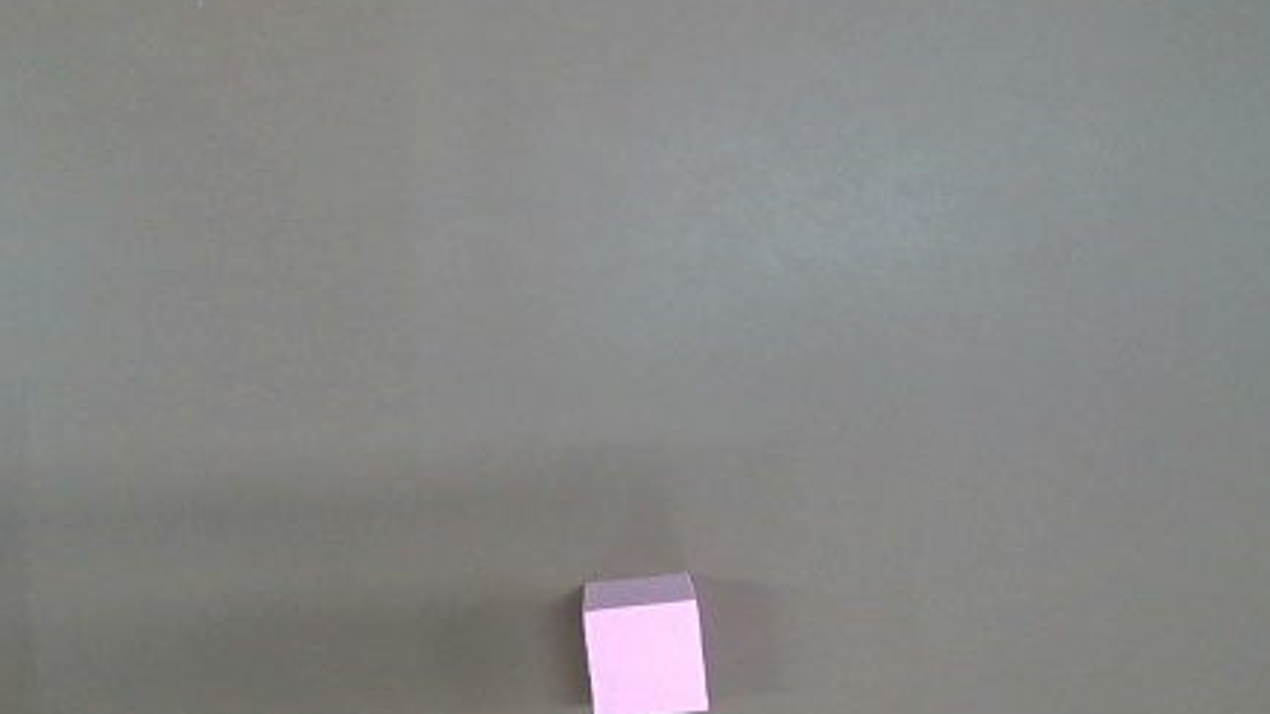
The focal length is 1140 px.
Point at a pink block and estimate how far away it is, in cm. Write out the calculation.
Position in the image: (639, 618)
Endpoints: (589, 653), (700, 641)
Size in the image = √((700 - 589)² + (653 - 641)²) = 112 px
Real size ≈ 5.8 cm
Distance from the camera = focal length × real size / size in the image = 1140 × 5.8 / 112 = 59.0 cm
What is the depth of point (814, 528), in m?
0.646
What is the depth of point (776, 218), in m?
0.634
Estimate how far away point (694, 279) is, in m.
0.638
